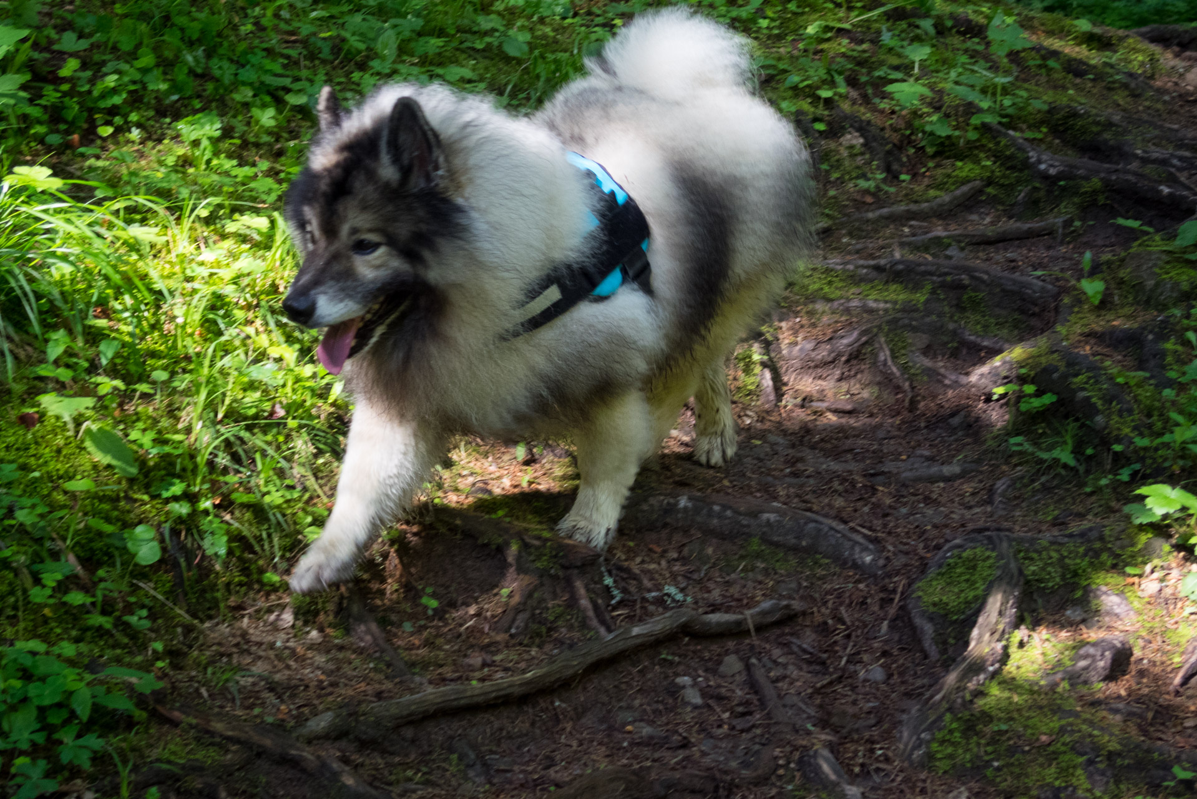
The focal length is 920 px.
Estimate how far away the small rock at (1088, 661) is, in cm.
276.0
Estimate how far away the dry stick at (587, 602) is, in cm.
322.3
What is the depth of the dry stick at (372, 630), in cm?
299.8
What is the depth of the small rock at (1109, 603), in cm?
297.1
